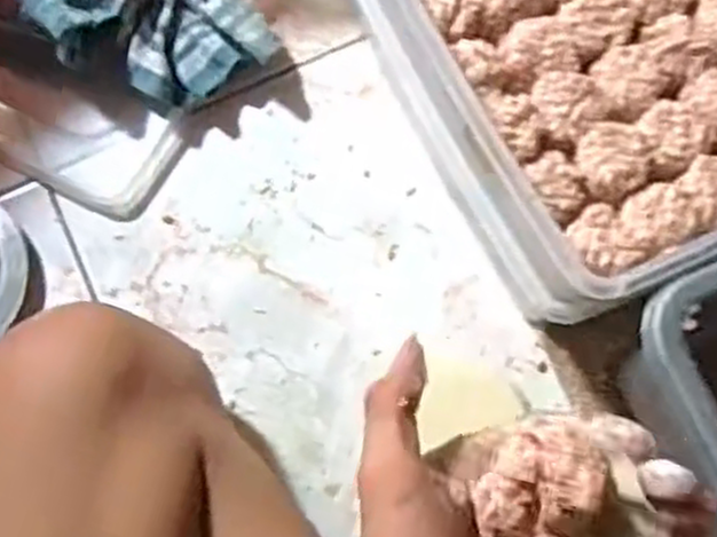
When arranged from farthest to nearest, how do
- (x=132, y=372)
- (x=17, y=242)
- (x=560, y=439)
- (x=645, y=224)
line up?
(x=17, y=242) → (x=645, y=224) → (x=132, y=372) → (x=560, y=439)

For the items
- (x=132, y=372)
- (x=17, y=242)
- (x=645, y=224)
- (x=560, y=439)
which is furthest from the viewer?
(x=17, y=242)

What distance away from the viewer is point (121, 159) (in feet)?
1.790

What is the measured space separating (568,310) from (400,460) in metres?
0.179

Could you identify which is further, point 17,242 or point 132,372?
point 17,242

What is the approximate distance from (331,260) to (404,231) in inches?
1.92

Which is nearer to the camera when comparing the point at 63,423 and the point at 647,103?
the point at 63,423

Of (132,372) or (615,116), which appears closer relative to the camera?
(132,372)

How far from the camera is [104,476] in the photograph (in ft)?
1.284

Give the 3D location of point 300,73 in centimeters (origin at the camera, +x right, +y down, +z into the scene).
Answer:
(-3.8, -12.5, 57.0)

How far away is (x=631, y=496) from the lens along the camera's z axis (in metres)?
0.362

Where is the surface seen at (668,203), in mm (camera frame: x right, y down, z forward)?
(153, -32, 456)

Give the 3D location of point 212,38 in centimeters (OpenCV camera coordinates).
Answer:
(-9.1, -14.3, 54.7)

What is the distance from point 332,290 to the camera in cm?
54.2

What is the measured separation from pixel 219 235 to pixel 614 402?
254mm

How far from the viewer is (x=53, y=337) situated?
0.417 meters

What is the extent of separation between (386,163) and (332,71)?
0.071 metres

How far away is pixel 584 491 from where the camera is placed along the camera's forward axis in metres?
0.349

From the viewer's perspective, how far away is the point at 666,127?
1.543 ft

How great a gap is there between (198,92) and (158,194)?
68mm

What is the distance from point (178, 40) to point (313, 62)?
88 mm

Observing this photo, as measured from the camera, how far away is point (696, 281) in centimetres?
41.8

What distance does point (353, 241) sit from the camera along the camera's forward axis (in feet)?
1.796
